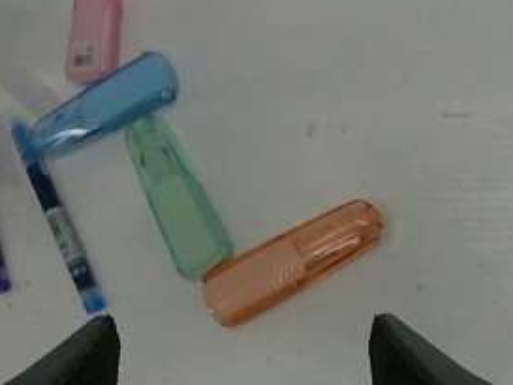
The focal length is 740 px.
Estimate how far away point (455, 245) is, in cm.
30.1
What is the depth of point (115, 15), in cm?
37.7
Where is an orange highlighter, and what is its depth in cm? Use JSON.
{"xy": [284, 265], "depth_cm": 31.7}
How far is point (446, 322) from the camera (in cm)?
29.9
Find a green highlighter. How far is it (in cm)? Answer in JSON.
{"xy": [192, 230], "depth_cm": 33.9}
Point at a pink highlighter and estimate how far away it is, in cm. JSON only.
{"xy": [93, 55], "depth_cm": 37.1}
